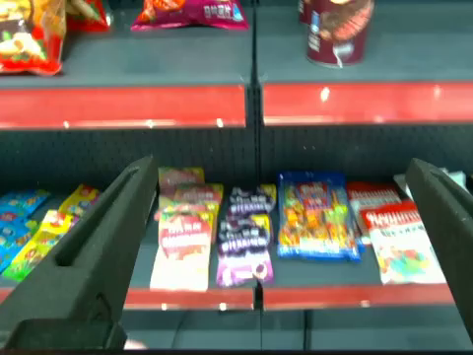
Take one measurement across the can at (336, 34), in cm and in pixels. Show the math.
Real size ≈ 6.0 cm
Endpoints: (308, 34), (366, 34)
Size in pixels = 366 - 308 = 58 px
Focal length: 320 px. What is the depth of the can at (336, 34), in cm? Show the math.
Distance from the camera = focal length · real size / size in pixels = 320 · 6.0 / 58 = 33.1 cm
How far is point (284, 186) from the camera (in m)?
0.749
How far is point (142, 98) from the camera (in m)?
0.330
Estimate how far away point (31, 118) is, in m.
0.342
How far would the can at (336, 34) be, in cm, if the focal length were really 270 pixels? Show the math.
Distance from the camera = focal length · real size / size in pixels = 270 · 6.0 / 58 = 27.9 cm
